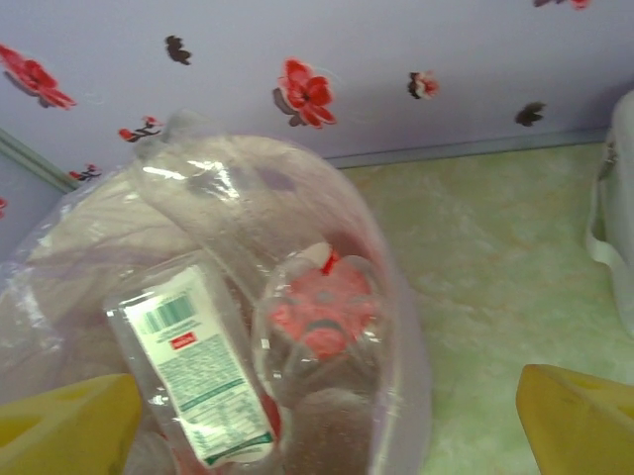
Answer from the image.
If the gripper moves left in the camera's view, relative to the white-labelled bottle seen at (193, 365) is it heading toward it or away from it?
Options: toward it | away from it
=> toward it
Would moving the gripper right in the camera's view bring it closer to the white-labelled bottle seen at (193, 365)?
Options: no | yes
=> no
